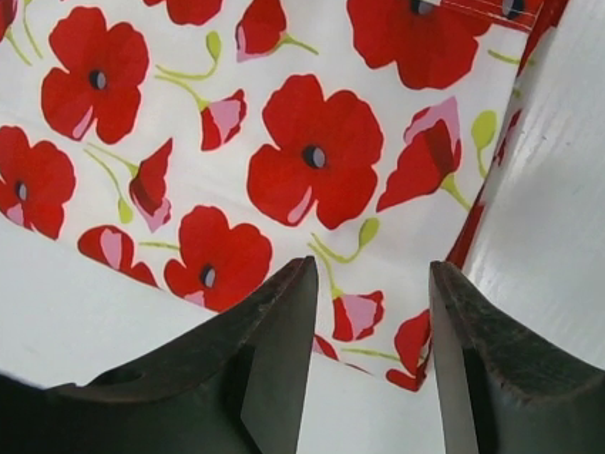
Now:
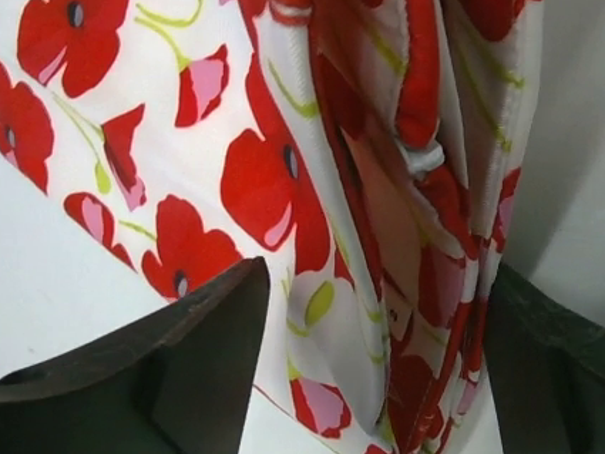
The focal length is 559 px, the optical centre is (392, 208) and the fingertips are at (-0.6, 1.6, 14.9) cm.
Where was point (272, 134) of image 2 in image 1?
[289, 143]
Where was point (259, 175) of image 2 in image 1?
[281, 173]
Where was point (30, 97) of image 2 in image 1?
[53, 152]
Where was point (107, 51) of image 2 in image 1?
[131, 104]
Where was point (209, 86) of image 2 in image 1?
[229, 118]
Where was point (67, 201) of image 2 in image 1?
[83, 238]
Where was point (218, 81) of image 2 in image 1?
[236, 115]
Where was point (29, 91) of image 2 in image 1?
[52, 147]
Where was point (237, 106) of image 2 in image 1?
[254, 129]
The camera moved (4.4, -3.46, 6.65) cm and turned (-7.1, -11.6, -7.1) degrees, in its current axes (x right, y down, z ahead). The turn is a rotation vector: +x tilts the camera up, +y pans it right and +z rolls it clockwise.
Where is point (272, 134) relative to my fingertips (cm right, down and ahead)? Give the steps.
Match in image 1: (289, 143)
Lens distortion: small
Corrected for the turn = (289, 143) rotated by (7.1, 11.6, 7.1) degrees = (415, 67)
Parallax in x = 415 - 272 = 143 px
Pixels from centre = 415 - 392 = 23 px
Depth = (focal length * move right - pixels from centre * move ahead) / parallax = (559 * 4.4 - 23 * 6.65) / 143 = (2459.6 - 152.95) / 143 = 2306.65 / 143 = 16.1 cm
Right of the camera = (x - centre x) * depth / focal length = (272 - 392) * 16.1 / 559 = -3.5 cm
Down from the camera = (y - centre y) * depth / focal length = (134 - 208) * 16.1 / 559 = -2.1 cm
Offset = (right, down, depth) - fingertips = (-3.5, -2.1, 16.1) - (-0.6, 1.6, 14.9) = (-2.9, -3.7, 1.2) cm
Between the fingers? no
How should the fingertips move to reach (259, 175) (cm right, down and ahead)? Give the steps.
Match in image 1: (281, 173)
Lens distortion: small
Corrected for the turn = (281, 173) rotated by (7.1, 11.6, 7.1) degrees = (404, 97)
Parallax in x = 404 - 259 = 145 px
Pixels from centre = 404 - 392 = 12 px
Depth = (focal length * move right - pixels from centre * move ahead) / parallax = (559 * 4.4 - 12 * 6.65) / 145 = (2459.6 - 79.8) / 145 = 2379.8 / 145 = 16.4 cm
Right of the camera = (x - centre x) * depth / focal length = (259 - 392) * 16.4 / 559 = -3.9 cm
Down from the camera = (y - centre y) * depth / focal length = (175 - 208) * 16.4 / 559 = -1.0 cm
Offset = (right, down, depth) - fingertips = (-3.9, -1.0, 16.4) - (-0.6, 1.6, 14.9) = (-3.3, -2.6, 1.5) cm
Between the fingers? no
